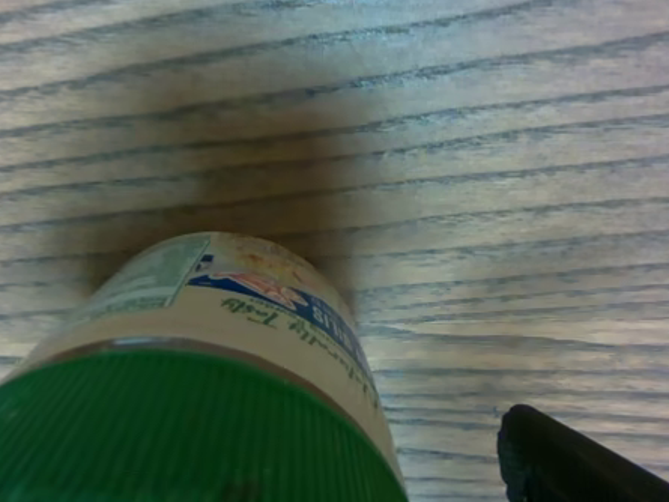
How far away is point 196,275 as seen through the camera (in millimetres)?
84

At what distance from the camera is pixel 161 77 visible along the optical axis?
0.103 m

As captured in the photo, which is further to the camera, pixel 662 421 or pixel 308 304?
pixel 662 421

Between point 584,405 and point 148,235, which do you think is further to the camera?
point 584,405

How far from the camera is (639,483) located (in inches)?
2.75

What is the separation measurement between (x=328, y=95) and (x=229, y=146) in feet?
0.082

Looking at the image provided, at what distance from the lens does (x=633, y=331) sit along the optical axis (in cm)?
13.1

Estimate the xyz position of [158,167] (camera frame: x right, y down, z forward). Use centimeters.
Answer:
(-4.1, -1.9, 10.8)

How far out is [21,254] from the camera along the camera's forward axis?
0.110 meters

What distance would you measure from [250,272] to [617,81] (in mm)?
91

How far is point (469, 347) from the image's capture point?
0.421 feet

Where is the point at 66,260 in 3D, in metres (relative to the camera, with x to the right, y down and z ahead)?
(-0.065, 0.002, 0.112)

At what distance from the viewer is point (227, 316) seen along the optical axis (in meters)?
0.073

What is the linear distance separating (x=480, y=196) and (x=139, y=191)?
8.0 cm

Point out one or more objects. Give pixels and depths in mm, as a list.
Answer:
- green-lidded jar (184,388): 57 mm

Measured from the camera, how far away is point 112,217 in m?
0.110

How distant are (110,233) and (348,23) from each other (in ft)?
0.237
